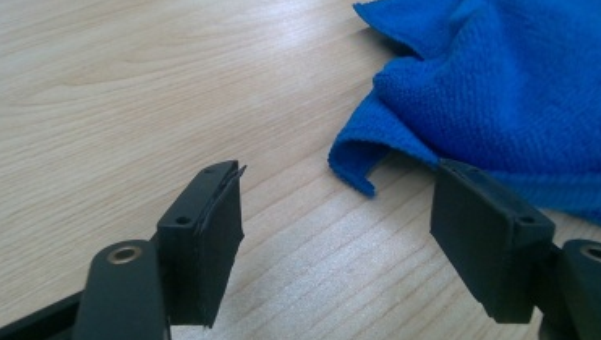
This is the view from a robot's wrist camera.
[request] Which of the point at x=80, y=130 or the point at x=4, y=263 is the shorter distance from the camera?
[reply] The point at x=4, y=263
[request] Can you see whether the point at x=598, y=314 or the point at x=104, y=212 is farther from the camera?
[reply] The point at x=104, y=212
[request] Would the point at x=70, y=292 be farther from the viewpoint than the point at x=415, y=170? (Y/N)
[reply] N
